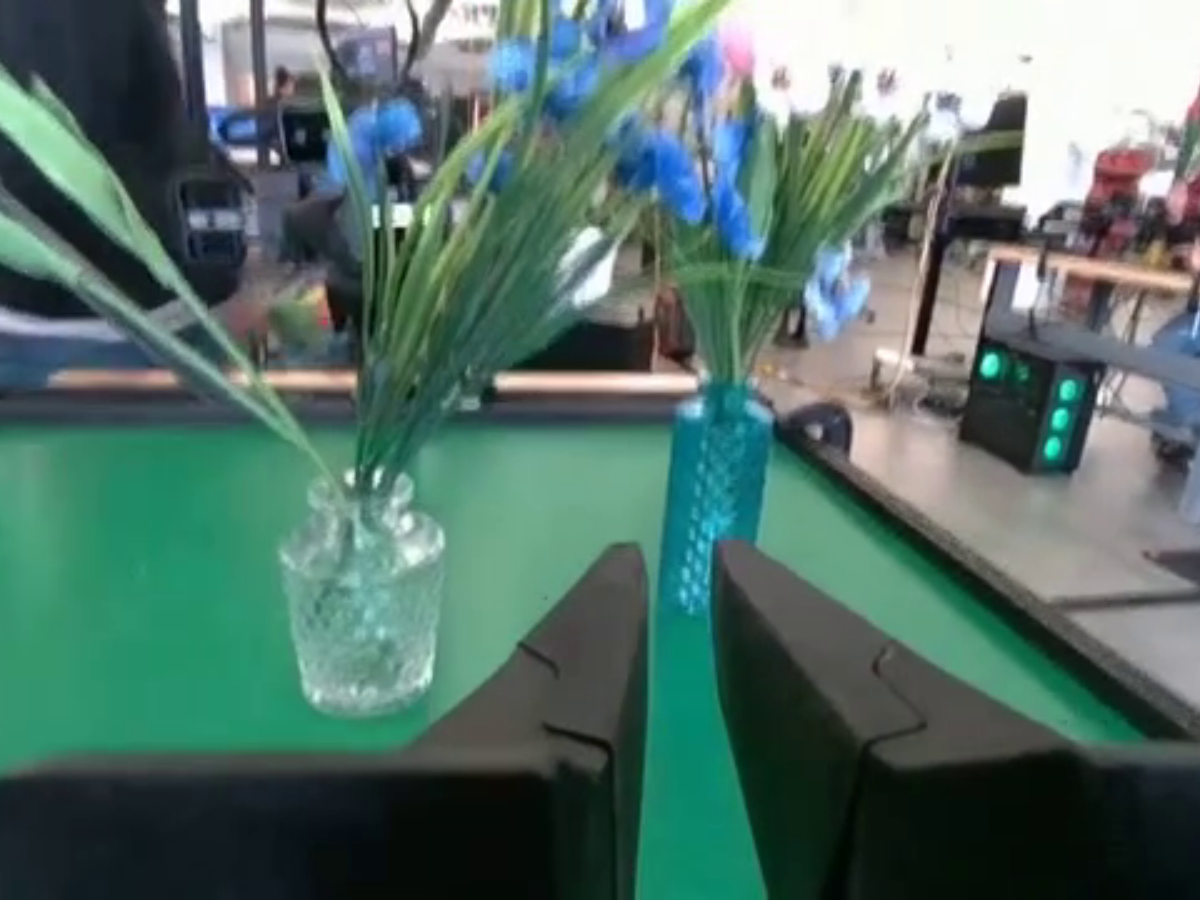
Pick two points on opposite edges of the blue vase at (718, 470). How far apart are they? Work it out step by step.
Real size ≈ 12.8 cm
Edge pixels: (700, 612), (729, 384)
Size in pixels = √((729 − 700)² + (612 − 384)²) = 230 px
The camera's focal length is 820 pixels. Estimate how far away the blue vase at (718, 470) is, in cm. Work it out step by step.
Distance from the camera = focal length × real size ÷ size in pixels = 820 × 12.8 ÷ 230 = 45.6 cm
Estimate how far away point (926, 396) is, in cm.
385.8
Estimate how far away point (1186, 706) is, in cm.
38.2
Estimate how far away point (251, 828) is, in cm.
3.5
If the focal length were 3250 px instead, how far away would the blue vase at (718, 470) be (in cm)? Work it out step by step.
Distance from the camera = focal length × real size ÷ size in pixels = 3250 × 12.8 ÷ 230 = 180.9 cm
